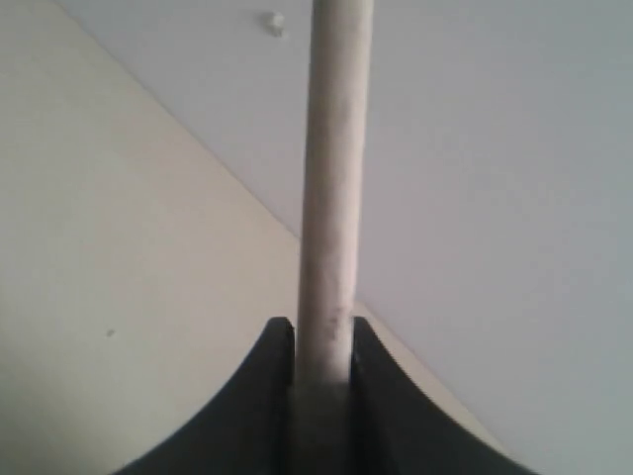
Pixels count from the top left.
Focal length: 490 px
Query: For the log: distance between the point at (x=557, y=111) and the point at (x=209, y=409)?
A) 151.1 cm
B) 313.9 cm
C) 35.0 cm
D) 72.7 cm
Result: C)
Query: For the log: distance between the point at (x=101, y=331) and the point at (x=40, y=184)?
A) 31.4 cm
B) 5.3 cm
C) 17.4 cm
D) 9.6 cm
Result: D)
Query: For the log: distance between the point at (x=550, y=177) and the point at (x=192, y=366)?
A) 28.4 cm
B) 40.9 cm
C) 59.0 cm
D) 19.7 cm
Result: A)
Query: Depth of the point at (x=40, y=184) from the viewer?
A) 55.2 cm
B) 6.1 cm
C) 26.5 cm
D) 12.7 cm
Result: C)
